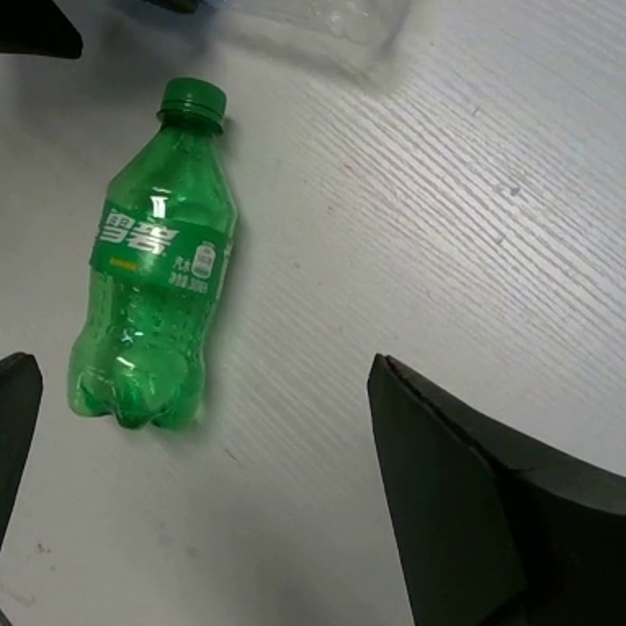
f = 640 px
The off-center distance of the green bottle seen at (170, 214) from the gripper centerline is 2cm to the left.
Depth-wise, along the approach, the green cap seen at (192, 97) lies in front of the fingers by 17cm.
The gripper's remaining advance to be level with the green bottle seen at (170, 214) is 12cm.
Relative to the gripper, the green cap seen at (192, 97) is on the left.
